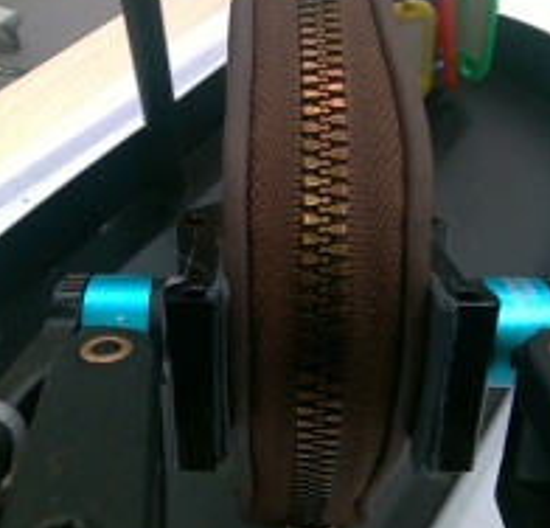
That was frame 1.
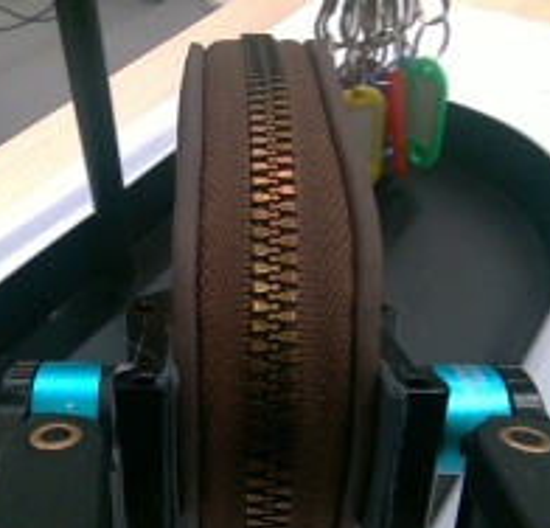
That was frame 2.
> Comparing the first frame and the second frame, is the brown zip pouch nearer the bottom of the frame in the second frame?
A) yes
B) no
A
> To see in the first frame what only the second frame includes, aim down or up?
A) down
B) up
B
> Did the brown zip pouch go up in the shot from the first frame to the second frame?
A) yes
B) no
B
